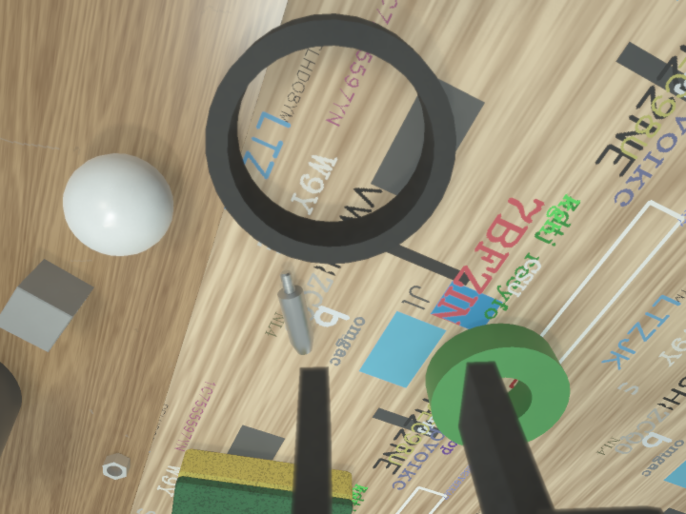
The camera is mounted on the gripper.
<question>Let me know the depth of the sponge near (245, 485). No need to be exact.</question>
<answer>I'd estimate 292 mm.</answer>
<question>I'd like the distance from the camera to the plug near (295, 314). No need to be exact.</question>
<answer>The camera is 248 mm from the plug near (295, 314).</answer>
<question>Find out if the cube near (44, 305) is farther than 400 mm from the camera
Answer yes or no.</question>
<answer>No</answer>
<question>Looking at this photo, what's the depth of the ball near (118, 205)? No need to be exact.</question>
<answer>Around 190 mm.</answer>
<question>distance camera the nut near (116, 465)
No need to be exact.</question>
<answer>Estimated at 299 mm.</answer>
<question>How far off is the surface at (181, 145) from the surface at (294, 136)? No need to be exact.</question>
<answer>Roughly 46 mm.</answer>
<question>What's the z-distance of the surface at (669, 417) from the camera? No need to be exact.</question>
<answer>Approximately 302 mm.</answer>
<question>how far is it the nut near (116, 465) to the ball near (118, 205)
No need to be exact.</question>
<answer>It comes to 180 mm.</answer>
